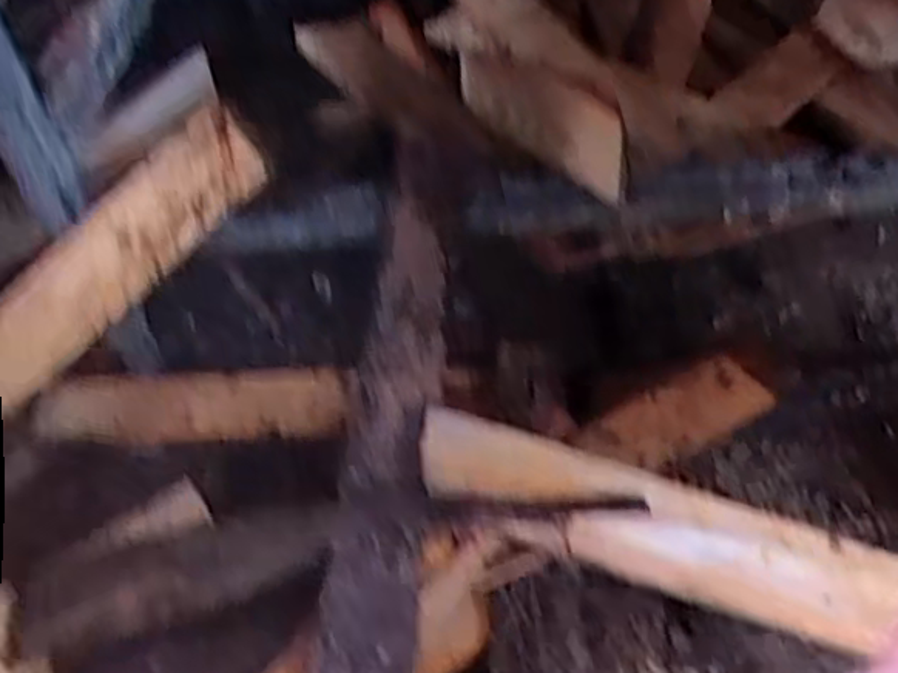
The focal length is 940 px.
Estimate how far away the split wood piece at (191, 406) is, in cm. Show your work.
Edge pixels: (33, 414), (348, 400)
Physical size ≈ 27.8 cm
Size in pixels = √((348 - 33)² + (414 - 400)²) = 315 px
Distance from the camera = focal length · physical size / size in pixels = 940 · 27.8 / 315 = 83.0 cm
